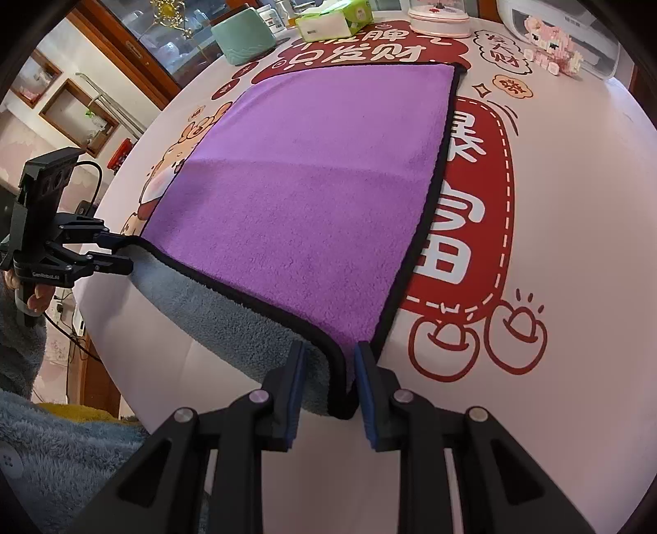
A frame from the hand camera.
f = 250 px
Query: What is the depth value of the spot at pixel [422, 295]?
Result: 5.2 in.
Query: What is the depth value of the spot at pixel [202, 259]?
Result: 7.3 in.
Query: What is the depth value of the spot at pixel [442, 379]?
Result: 4.5 in.
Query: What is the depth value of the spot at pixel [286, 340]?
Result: 4.8 in.
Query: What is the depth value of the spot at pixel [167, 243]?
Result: 8.3 in.
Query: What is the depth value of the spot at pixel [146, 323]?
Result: 7.7 in.
